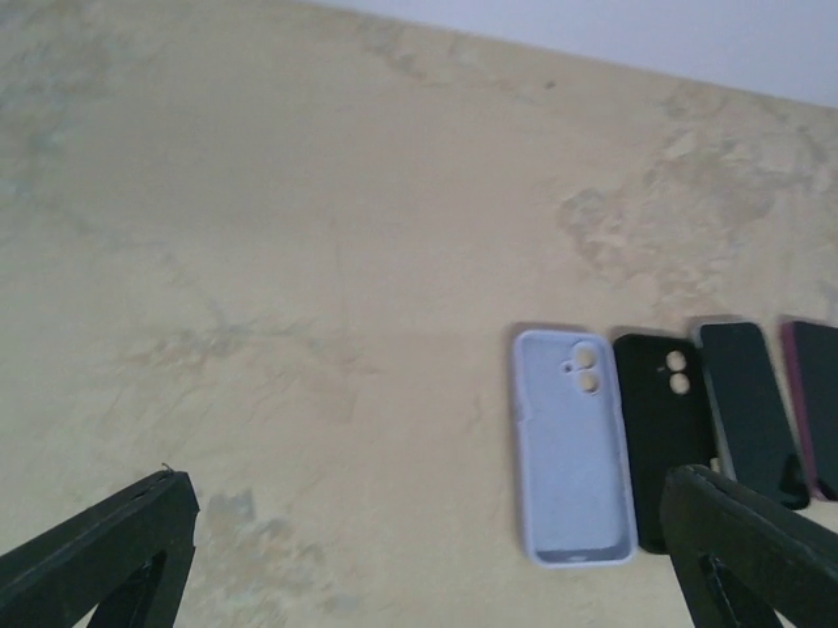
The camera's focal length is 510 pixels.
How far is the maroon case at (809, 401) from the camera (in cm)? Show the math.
Real span ≈ 13.3 cm
Edge pixels: (809, 322), (809, 480)
Apparent span = 480 - 322 = 158 px
Distance = focal length · real span / apparent span = 510 · 13.3 / 158 = 42.9 cm
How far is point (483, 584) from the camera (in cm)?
30.2
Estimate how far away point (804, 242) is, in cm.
48.2
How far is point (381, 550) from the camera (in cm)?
29.2
